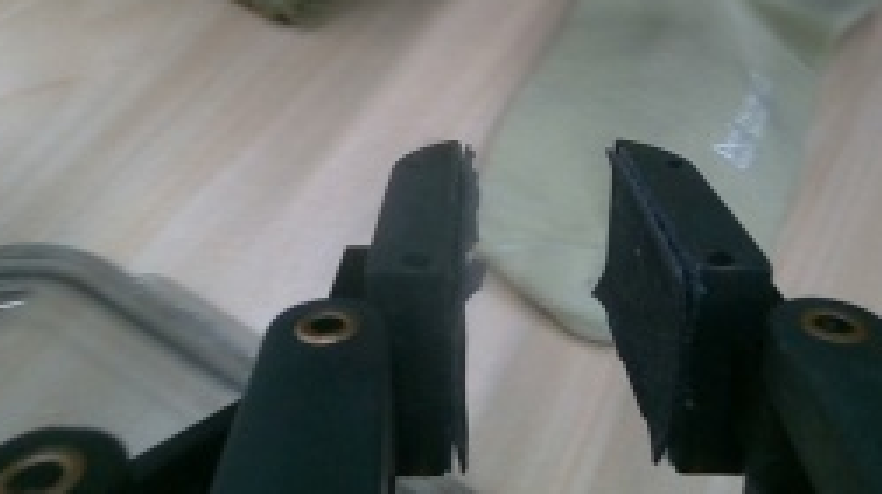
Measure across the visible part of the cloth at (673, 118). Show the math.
Real size ≈ 7.4 cm
Opposite edges: (548, 60), (795, 176)
Size in pixels = √((795 − 548)² + (176 − 60)²) = 273 px
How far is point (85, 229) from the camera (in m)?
0.167
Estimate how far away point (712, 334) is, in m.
0.068
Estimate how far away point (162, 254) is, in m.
0.166
